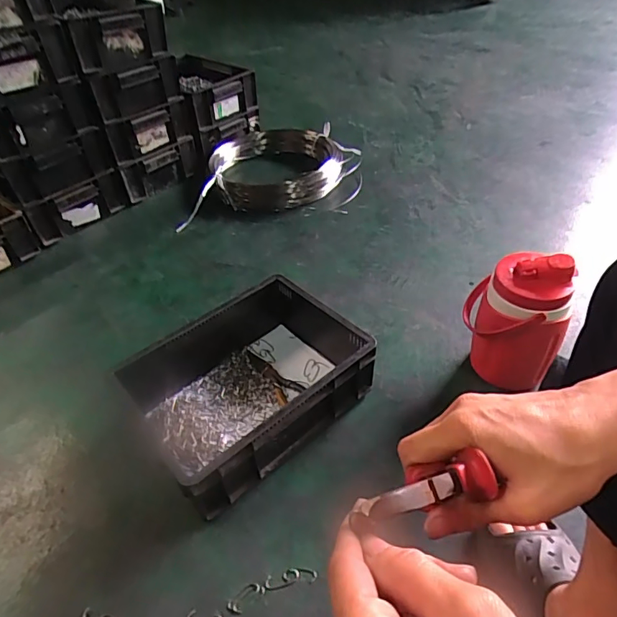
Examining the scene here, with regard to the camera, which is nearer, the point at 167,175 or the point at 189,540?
the point at 189,540

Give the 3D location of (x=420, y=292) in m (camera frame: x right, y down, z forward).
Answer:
(0.232, -0.034, 0.952)

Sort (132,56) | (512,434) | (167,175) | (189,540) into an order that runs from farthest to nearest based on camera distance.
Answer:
(167,175), (132,56), (189,540), (512,434)

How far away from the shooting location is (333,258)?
1.041 m

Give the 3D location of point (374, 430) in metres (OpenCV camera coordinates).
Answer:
(0.102, 0.189, 0.715)

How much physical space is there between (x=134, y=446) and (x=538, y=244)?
3.073ft

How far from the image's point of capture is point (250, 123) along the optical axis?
56.60 inches

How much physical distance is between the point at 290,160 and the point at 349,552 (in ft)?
4.428

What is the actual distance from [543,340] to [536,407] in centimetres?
46.1

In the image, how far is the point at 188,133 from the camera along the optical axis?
132.2 centimetres

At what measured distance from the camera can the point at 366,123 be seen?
157.2 cm

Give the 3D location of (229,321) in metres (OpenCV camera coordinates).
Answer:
(-0.148, 0.025, 0.861)

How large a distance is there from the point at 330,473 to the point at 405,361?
246 mm

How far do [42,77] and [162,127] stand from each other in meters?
0.317

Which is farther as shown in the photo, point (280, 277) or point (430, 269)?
point (430, 269)

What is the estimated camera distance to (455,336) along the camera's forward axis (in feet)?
2.812

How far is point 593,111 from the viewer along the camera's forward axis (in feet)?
5.211

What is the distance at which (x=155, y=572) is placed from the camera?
578 millimetres

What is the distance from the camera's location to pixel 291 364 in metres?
0.811

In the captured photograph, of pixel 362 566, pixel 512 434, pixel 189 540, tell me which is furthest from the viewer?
pixel 189 540

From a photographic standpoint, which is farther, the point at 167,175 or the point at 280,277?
the point at 167,175

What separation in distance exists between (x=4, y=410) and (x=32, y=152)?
583 millimetres

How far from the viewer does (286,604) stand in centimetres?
54.2
